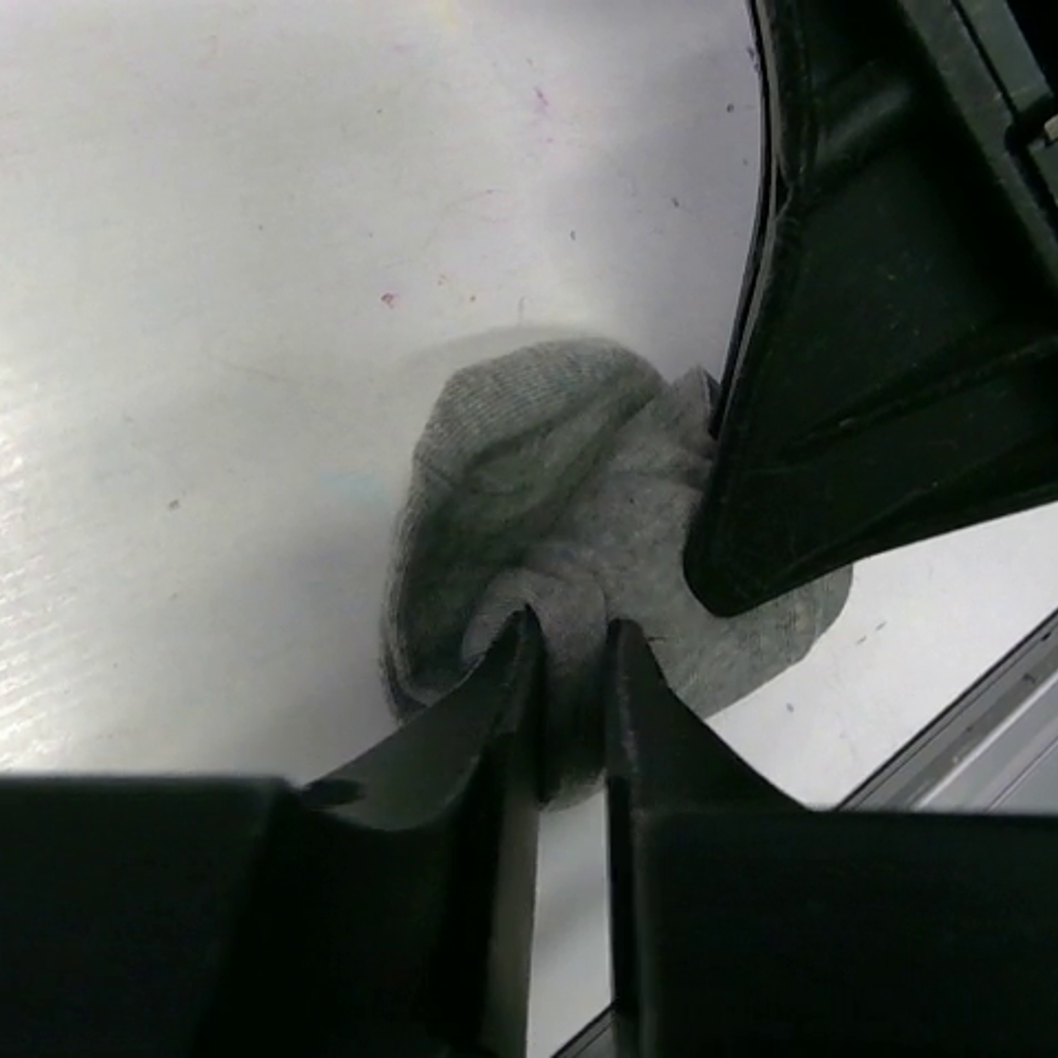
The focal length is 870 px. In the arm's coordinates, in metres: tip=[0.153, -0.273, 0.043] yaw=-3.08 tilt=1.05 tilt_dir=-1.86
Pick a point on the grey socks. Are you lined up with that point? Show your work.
Grey socks: pixel (556, 488)
Spot straight below the gripper: (504, 629)
Gap right in the picture: about 0.005 m
Gap up in the picture: about 0.028 m
Picture right, in the arm's axes = (cos(yaw), sin(yaw)) = (cos(-3.08), sin(-3.08)) = (-0.998, -0.062)
Picture up, in the arm's axes = (-sin(yaw), cos(yaw)) = (0.062, -0.998)
Move = gap right * picture right + gap up * picture up = 0.005 * (-0.998, -0.062) + 0.028 * (0.062, -0.998) = (-0.003, -0.028) m
Target = tip + move = (0.153, -0.273) + (-0.003, -0.028) = (0.150, -0.301) m
Distance to move = sqrt((-0.003)^2 + (-0.028)^2) = 0.028 m
Lined up (within 0.02 m)? 0.028 >= 0.02, so no
